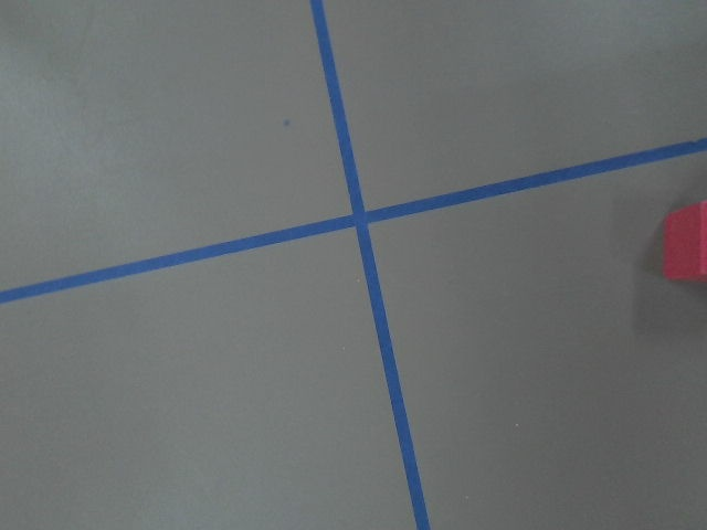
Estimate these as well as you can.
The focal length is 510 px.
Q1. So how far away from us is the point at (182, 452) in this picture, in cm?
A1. about 41.2 centimeters

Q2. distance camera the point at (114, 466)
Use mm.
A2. about 415 millimeters

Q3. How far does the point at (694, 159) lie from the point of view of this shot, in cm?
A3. about 39.6 centimeters

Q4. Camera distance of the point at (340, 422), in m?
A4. about 0.401 meters

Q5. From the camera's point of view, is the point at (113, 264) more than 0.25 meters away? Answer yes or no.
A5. yes

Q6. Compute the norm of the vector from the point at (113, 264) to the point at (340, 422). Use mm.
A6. about 227 millimeters

